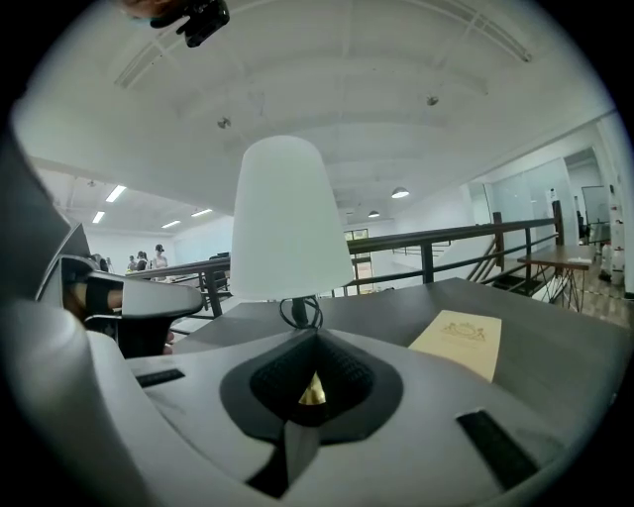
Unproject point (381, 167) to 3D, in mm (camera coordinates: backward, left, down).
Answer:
(-4175, -2036, -2737)

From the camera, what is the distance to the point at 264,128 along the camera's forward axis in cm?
230.3

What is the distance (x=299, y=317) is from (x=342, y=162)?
4.659 metres

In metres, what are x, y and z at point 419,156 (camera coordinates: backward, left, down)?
(-3.541, -3.070, -2.926)

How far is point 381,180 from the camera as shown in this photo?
4.930 metres

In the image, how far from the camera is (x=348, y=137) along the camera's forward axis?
9.463ft

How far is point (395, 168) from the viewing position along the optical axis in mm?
4248

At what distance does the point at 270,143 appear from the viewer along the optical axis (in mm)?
139

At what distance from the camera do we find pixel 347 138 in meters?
2.920

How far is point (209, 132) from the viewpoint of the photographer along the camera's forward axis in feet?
6.437

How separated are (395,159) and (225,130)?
445.6cm

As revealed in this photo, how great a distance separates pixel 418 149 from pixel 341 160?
224.8 cm

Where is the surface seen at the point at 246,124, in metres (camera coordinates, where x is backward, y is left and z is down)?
(-2.093, 1.330, -2.397)

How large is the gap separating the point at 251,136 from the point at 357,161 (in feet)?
9.535

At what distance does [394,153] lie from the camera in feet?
11.471

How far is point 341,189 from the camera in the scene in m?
5.366
